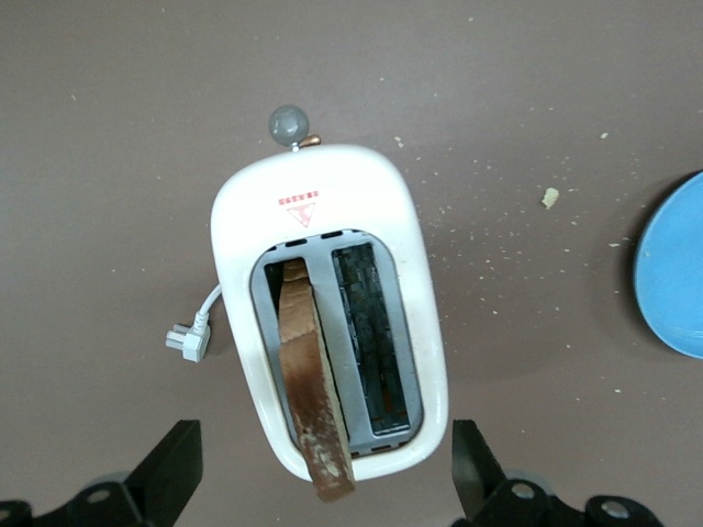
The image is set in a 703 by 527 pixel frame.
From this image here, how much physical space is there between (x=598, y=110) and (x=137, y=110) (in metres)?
0.42

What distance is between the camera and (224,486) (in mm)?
465

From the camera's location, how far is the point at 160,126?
38.7 centimetres

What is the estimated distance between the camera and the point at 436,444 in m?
0.28

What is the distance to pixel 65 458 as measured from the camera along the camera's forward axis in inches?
17.85

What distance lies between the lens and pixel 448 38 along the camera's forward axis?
37.9cm

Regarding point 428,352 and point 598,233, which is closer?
point 428,352

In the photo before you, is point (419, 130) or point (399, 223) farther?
point (419, 130)

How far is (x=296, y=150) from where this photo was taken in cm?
26.0

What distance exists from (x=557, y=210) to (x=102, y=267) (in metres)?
0.45

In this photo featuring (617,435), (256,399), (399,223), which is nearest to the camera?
(399,223)

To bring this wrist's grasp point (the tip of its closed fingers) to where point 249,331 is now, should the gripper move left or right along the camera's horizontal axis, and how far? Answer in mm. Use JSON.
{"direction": "left", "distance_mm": 54}

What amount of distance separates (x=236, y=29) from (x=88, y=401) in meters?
0.40

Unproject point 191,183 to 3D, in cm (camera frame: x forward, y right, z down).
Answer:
(39.8, -15.3, -7.9)

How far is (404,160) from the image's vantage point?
39.9cm

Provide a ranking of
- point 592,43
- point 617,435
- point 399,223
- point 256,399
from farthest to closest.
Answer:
point 617,435
point 592,43
point 256,399
point 399,223

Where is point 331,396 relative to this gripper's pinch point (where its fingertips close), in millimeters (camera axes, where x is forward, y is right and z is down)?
(43, -1, 0)

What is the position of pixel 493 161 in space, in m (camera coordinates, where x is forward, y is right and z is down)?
(0.402, 0.131, -0.101)

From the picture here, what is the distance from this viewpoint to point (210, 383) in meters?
0.44

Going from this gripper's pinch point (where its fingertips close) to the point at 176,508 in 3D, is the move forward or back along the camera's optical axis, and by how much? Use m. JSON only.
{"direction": "back", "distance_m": 0.033}

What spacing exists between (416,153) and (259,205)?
204 millimetres

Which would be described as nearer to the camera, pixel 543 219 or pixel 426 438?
pixel 426 438

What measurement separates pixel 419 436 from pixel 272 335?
11.6 cm

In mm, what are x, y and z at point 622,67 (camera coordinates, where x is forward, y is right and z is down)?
(388, 246, -185)

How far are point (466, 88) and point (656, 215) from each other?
0.709 feet

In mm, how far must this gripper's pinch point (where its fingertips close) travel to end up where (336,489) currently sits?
66

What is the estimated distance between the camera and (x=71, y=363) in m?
0.43
